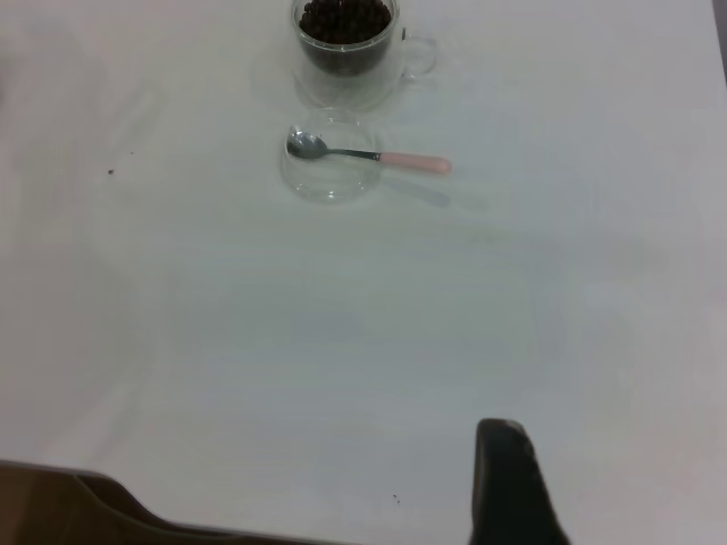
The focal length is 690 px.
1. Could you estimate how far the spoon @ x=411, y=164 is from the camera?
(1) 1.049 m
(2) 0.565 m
2
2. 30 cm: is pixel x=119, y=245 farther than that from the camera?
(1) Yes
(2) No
1
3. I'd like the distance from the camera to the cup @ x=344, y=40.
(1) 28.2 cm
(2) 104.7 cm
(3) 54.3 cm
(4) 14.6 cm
3
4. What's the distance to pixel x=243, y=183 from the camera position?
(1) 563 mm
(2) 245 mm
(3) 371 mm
1
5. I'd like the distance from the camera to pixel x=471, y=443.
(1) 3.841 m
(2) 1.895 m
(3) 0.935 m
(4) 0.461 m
4
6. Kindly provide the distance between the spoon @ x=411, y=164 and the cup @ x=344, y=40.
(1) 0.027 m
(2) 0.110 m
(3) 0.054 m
2
